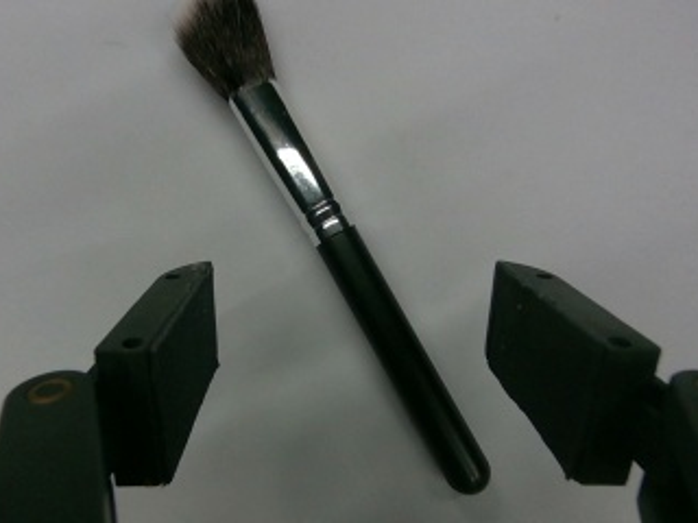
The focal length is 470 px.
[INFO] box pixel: Not in view
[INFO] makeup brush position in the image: (x=345, y=251)
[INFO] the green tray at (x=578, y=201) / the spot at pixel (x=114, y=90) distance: Green tray not found
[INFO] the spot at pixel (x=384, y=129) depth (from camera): 13 cm
